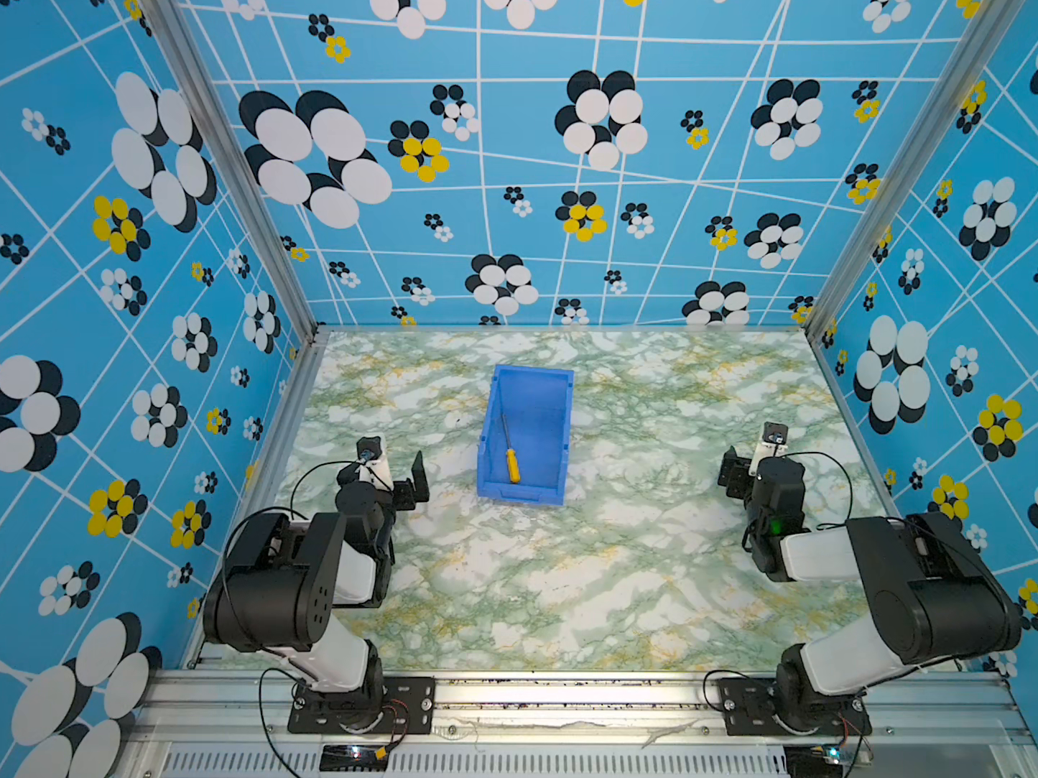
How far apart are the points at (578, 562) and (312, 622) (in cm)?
51.3
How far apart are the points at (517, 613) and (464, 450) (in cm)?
31.7
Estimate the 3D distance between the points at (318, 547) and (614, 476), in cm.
60.5
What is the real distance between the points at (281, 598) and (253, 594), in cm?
2.5
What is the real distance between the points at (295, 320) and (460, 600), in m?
0.75
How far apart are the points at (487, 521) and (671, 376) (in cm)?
50.5
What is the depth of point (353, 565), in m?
0.64
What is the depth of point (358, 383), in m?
1.13
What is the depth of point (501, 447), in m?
1.02
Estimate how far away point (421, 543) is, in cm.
90.7
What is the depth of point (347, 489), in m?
0.74
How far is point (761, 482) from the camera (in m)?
0.74
